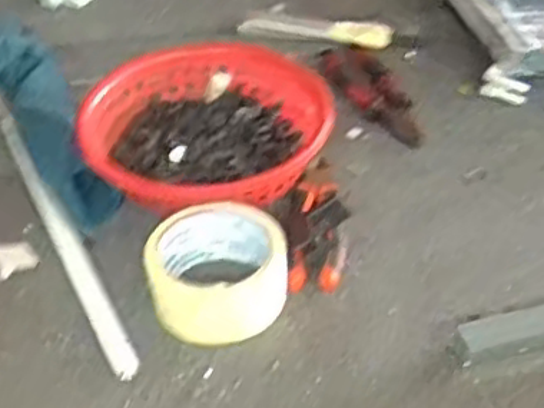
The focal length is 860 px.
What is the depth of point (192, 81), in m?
0.659
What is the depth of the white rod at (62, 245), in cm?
67.3
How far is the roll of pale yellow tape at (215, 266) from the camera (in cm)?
61.2
